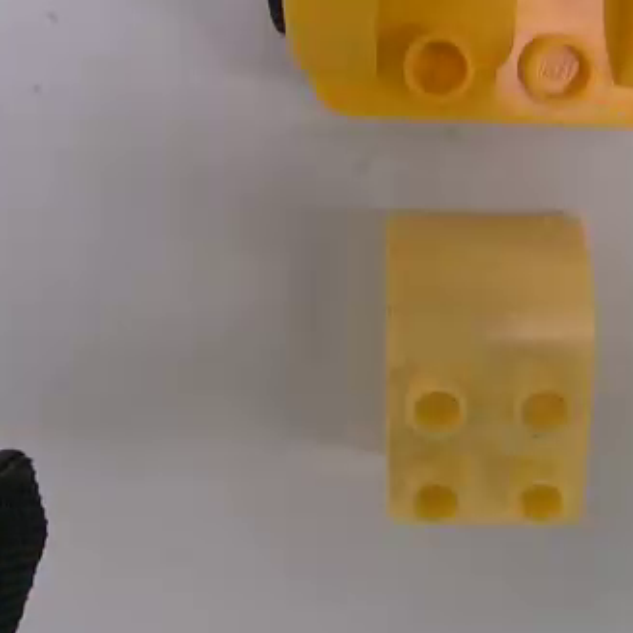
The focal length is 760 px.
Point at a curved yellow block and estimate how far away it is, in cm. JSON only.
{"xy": [493, 363], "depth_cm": 11.2}
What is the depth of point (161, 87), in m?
0.12
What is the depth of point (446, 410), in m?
0.11
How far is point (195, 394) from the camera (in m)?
0.14
